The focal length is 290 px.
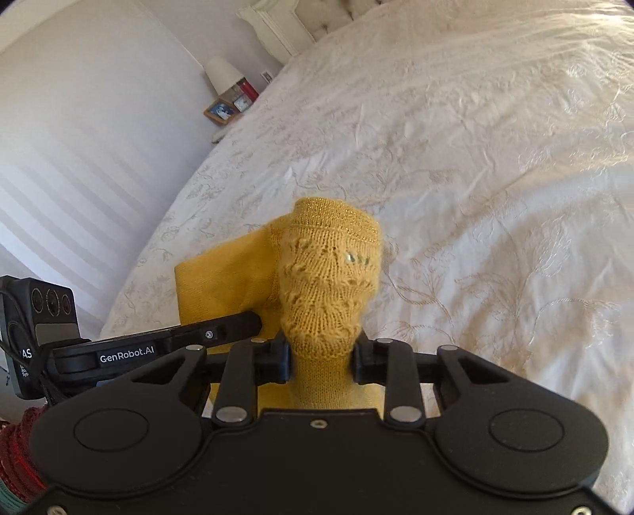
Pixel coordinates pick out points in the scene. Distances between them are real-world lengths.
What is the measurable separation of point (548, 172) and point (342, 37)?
1.157 meters

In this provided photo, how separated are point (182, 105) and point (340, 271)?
193.2 centimetres

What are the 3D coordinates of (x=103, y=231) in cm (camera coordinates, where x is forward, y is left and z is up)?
(116.2, 107.9, 14.4)

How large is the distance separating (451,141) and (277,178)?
0.346 meters

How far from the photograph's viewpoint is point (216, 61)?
4.727 ft

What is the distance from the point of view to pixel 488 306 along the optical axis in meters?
0.225

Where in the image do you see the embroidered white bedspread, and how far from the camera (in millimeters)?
[475, 178], 301 millimeters

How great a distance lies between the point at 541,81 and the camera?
1.065ft

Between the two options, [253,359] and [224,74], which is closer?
[253,359]

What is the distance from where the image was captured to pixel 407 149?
16.07 inches

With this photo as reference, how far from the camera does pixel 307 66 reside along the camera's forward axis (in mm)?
1050

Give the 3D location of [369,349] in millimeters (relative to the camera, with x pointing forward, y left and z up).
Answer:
(102, -17, -32)

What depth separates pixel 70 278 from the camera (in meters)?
1.008

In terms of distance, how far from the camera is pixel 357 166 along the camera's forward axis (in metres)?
0.455

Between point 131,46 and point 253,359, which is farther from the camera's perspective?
point 131,46

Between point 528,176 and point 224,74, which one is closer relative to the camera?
point 528,176

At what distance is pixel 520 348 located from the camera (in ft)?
0.613

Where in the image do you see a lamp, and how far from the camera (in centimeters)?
(222, 75), 148.4 centimeters

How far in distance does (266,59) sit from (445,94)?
1511 millimetres
